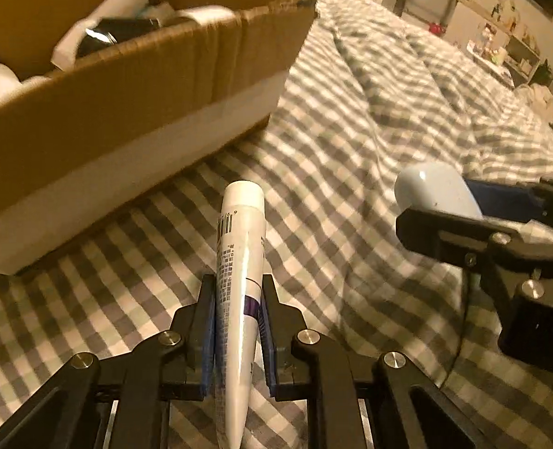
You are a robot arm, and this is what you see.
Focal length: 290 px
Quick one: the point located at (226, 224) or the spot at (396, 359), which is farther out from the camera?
The point located at (226, 224) is further away.
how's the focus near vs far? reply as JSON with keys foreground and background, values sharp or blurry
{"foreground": "sharp", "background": "blurry"}
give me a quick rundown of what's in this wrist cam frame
Black gripper fingers are closed around or lined up on a slim white pen-like tube with small printed text and a dark band, over a wrinkled checkered cloth. An open cardboard box with assorted items sits at the upper left. Another black gripper-like part with a pale rounded object at its tip comes in from the right, and there are blurry shelves in the top right corner.
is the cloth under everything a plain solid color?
No, it's checkered.
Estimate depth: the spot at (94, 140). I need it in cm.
8.4 cm.
